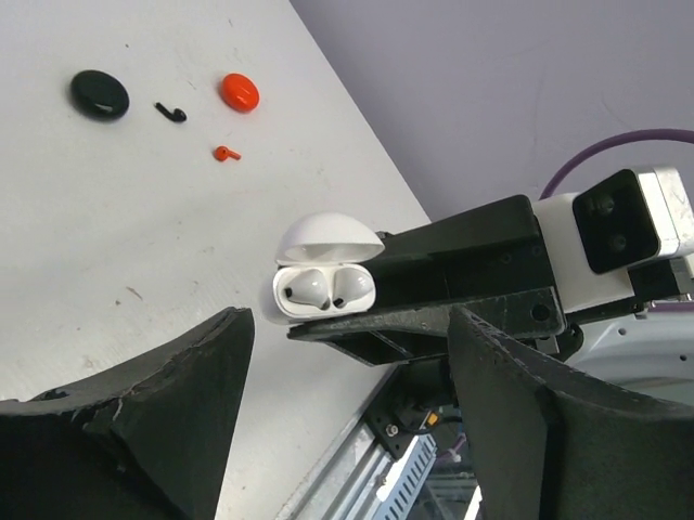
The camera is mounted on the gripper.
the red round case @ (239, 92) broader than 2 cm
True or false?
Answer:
True.
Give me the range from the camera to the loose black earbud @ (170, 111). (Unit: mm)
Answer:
Approximately 458 mm.
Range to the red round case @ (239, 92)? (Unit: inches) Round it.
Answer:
The camera is 20 in from the red round case @ (239, 92).
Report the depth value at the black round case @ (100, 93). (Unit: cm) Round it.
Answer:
About 39 cm.
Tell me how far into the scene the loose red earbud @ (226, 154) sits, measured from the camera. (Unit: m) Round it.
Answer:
That's 0.48 m.
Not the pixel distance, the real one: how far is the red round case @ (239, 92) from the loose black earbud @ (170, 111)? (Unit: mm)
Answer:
Straight line: 91 mm.
